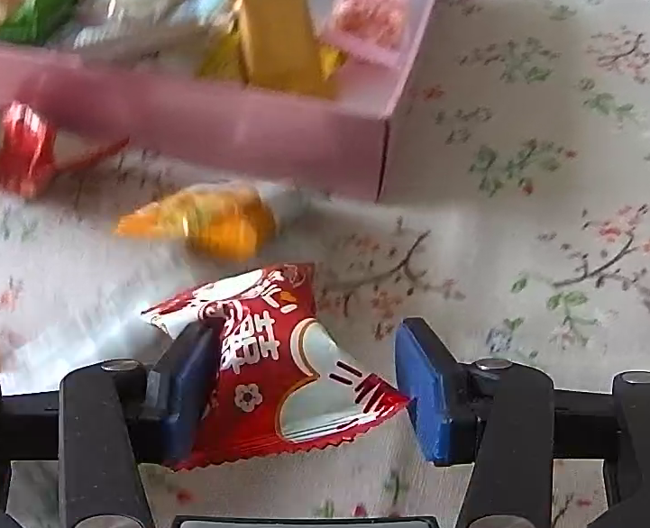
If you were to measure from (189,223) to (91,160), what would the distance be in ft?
0.232

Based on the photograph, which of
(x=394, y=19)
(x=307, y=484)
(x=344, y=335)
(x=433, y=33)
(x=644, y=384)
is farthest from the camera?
(x=433, y=33)

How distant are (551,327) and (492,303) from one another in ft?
0.076

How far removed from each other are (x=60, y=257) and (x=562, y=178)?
0.688ft

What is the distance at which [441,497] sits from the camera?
19.1 cm

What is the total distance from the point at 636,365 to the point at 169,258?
173 millimetres

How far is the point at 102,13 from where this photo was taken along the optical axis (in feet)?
1.053

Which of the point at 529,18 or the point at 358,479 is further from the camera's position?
the point at 529,18

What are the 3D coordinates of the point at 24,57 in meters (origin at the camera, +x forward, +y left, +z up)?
(0.262, 0.131, 0.087)

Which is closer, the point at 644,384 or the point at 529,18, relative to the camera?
the point at 644,384

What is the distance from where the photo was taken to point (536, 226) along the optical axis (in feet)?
0.851

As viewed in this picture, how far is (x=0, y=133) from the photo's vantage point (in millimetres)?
258

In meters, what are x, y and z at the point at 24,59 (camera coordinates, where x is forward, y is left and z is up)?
(0.263, 0.131, 0.086)

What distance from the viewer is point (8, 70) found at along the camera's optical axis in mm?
271

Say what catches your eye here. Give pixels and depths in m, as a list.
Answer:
- pink box (216, 101): 0.250 m
- orange packet (211, 223): 0.210 m
- red packet (25, 143): 0.252 m

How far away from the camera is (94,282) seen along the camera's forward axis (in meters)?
0.242

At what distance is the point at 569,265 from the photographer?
24.6 centimetres

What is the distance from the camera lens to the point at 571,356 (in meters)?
0.221
